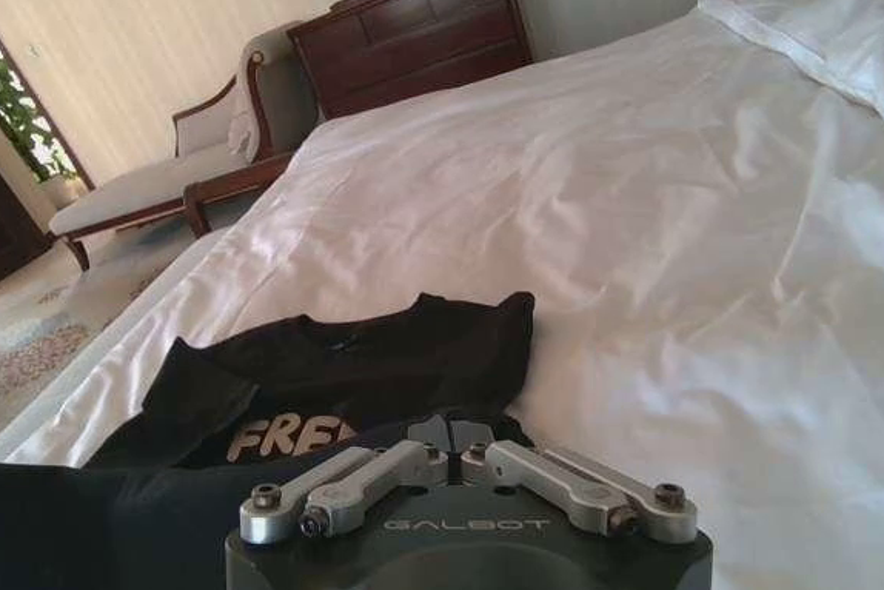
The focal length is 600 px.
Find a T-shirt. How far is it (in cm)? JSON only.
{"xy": [298, 384], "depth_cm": 61.9}
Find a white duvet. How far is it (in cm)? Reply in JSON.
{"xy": [703, 213], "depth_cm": 66.0}
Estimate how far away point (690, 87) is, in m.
0.966
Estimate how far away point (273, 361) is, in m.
0.706
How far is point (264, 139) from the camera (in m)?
3.171
